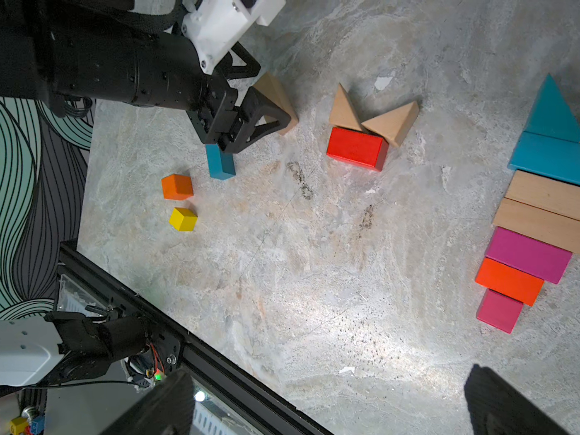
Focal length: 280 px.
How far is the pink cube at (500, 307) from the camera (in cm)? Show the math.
True size ~ 2.9 cm
Edge pixels: (493, 326), (505, 296)
Size in pixels = sqrt((505 - 493)**2 + (326 - 296)**2) = 32 px
Distance from the camera = focal length * true size / size in pixels = 280 * 2.9 / 32 = 25.4 cm
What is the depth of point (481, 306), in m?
0.271
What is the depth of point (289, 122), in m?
0.350
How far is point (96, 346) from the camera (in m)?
0.396
